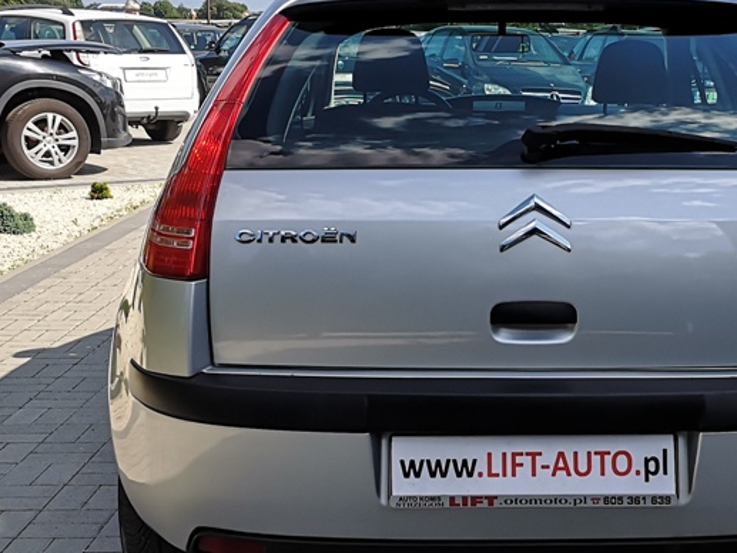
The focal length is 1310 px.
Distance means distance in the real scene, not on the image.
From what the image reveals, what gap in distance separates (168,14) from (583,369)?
3011 inches

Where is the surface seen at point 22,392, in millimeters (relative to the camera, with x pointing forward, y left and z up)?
(6007, 1528, -519)

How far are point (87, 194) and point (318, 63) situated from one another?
1044 cm

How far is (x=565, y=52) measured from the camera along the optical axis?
3.25 m

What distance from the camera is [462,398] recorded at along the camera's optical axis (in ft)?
9.38

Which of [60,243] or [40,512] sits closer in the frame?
[40,512]

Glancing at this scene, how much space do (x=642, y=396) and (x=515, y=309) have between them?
0.34 meters

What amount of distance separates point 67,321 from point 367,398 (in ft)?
16.2

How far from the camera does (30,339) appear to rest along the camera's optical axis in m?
7.10

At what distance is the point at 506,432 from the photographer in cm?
287

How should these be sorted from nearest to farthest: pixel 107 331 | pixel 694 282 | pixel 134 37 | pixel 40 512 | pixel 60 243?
pixel 694 282 < pixel 40 512 < pixel 107 331 < pixel 60 243 < pixel 134 37

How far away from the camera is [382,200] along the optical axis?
116 inches

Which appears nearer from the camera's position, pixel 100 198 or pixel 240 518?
pixel 240 518

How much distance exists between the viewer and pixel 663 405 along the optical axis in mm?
2822

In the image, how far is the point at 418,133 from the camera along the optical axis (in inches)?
122

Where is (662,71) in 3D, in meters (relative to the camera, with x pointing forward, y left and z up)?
(3.18, -0.72, 0.50)

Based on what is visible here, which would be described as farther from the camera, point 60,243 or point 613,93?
point 60,243

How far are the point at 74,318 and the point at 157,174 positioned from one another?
8.03 meters

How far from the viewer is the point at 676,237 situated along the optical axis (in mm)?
2859

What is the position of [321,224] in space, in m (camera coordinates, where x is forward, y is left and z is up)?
(2.94, 0.10, 0.12)

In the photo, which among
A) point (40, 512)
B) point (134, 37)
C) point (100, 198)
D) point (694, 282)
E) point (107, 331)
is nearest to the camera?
point (694, 282)

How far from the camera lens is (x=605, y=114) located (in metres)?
3.09

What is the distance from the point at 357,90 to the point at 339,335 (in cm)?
67
